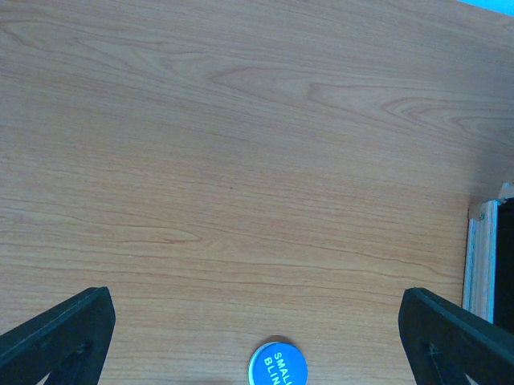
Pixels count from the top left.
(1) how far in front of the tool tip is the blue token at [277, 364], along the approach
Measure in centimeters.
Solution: 10.5 cm.
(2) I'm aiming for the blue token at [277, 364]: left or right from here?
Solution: Right.
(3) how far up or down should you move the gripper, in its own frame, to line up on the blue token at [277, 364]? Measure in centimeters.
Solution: Down by 16.8 cm.
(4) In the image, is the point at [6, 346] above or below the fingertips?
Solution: Below.
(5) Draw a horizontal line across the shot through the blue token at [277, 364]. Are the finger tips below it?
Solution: No.
